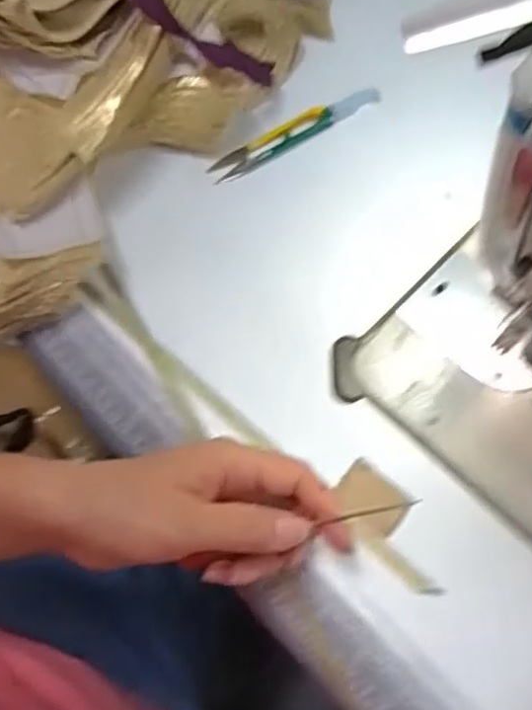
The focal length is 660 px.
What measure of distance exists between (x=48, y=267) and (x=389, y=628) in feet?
0.91

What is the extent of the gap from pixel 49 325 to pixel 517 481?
30.1 cm

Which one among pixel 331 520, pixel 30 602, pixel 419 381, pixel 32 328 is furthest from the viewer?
pixel 30 602

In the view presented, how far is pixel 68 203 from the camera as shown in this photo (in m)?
0.43

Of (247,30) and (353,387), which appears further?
(247,30)

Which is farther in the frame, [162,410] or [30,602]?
[30,602]

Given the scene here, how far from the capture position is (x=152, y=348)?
0.43 metres

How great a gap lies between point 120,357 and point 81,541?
5.03 inches

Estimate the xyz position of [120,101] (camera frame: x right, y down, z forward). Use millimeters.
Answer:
(-96, -173, 440)

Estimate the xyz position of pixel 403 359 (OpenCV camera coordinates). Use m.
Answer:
(0.085, 0.001, 0.398)

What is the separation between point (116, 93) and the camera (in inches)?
17.21

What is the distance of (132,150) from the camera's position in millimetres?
487

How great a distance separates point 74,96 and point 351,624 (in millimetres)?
360

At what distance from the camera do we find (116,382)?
42.7 centimetres

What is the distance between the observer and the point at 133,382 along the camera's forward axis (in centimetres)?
42.3

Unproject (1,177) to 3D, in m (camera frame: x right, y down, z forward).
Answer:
(-0.167, -0.117, 0.436)

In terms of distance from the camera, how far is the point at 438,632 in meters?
0.34

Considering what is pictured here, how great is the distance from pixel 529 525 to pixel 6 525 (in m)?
0.26

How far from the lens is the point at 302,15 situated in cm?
52.3

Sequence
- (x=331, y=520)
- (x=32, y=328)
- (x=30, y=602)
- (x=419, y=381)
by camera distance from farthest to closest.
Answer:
(x=30, y=602)
(x=32, y=328)
(x=419, y=381)
(x=331, y=520)

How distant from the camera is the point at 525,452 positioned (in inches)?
14.71

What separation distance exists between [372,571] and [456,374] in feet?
0.39
